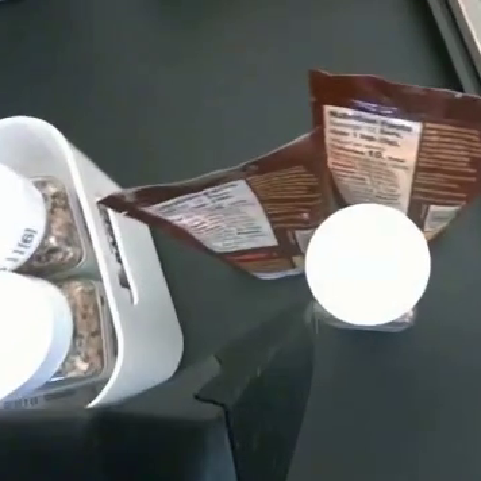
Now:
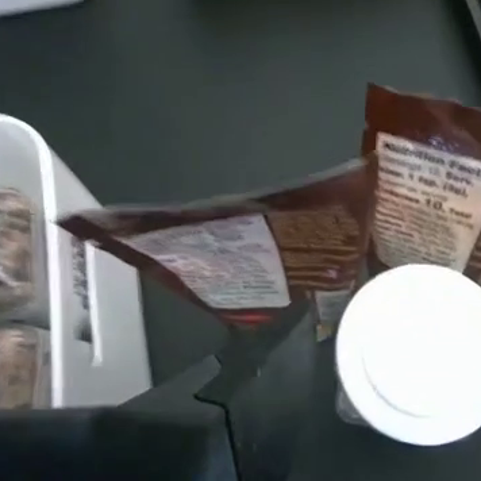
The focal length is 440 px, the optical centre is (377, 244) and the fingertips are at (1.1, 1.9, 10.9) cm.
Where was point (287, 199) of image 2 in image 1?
[258, 166]
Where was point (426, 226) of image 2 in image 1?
[373, 171]
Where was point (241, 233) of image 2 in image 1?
[229, 193]
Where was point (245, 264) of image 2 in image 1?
[236, 215]
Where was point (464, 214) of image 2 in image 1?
[399, 159]
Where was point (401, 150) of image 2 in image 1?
[343, 116]
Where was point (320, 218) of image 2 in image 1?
[286, 176]
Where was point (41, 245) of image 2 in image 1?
[80, 218]
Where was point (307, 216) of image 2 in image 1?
[276, 176]
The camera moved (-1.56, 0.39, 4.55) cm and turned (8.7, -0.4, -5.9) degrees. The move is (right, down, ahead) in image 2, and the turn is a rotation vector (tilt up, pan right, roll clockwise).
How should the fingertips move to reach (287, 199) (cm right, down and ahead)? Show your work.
Same point in image 1: (258, 166)
Lens distortion: small
With the camera's turn undone = (258, 166) rotated by (-8.7, 0.4, 5.9) degrees = (268, 222)
Disparity in y = 222 - 199 = 23 px
Pixels from centre = 222 - 244 = -22 px
Depth = (focal length * move down - pixels from centre * move ahead) / disparity = (440 * 0.39 - (-22) * 4.55) / 23 = (171.6 - (-100.1)) / 23 = 271.7 / 23 = 11.8 cm
Right of the camera = (x - centre x) * depth / focal length = (287 - 377) * 11.8 / 440 = -2.4 cm
Down from the camera = (y - centre y) * depth / focal length = (199 - 244) * 11.8 / 440 = -1.2 cm
Offset = (right, down, depth) - fingertips = (-2.4, -1.2, 11.8) - (1.1, 1.9, 10.9) = (-3.5, -3.1, 0.9) cm
Is that point where the fingertips would close? no
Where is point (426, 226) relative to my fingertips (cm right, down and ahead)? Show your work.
Same point in image 1: (373, 171)
Lens distortion: small
With the camera's turn undone = (373, 171) rotated by (-8.7, 0.4, 5.9) degrees = (380, 238)
Disparity in x = 380 - 426 = -46 px
Pixels from centre = 380 - 377 = 3 px
Depth = (focal length * move right - pixels from centre * move ahead) / disparity = (440 * (-1.56) - 3 * 4.55) / (-46) = (-686.4 - 13.65) / (-46) = -700.05 / (-46) = 15.2 cm
Right of the camera = (x - centre x) * depth / focal length = (426 - 377) * 15.2 / 440 = 1.7 cm
Down from the camera = (y - centre y) * depth / focal length = (226 - 244) * 15.2 / 440 = -0.6 cm
Offset = (right, down, depth) - fingertips = (1.7, -0.6, 15.2) - (1.1, 1.9, 10.9) = (0.6, -2.5, 4.3) cm
Is that point where the fingertips would close? no
